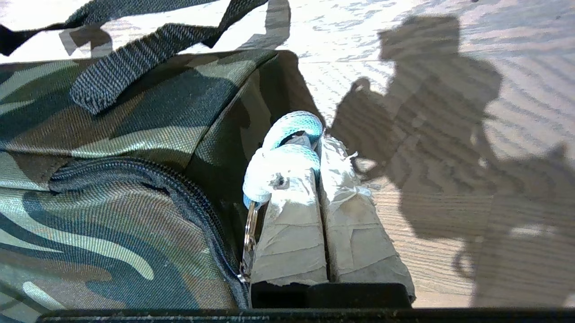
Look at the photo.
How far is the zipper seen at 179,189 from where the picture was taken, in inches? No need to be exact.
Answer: 5 inches
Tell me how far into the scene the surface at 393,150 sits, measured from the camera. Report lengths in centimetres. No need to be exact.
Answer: 28 centimetres
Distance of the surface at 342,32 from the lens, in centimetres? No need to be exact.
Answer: 25 centimetres
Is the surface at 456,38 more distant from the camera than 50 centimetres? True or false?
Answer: False
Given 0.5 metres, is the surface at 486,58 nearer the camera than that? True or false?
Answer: True
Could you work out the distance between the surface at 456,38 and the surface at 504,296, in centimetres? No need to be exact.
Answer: 28 centimetres
